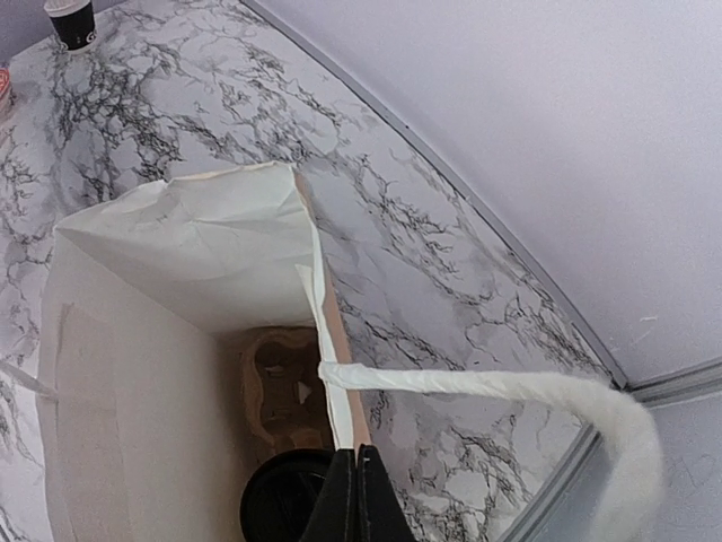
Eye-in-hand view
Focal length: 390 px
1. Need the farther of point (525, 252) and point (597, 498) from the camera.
Point (525, 252)
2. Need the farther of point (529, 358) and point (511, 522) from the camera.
Point (529, 358)
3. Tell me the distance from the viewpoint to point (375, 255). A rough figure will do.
~45 cm
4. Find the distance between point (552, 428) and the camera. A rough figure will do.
~40 cm
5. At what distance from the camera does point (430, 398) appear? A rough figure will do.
~39 cm
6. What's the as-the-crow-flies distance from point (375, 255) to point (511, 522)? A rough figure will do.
~35 cm
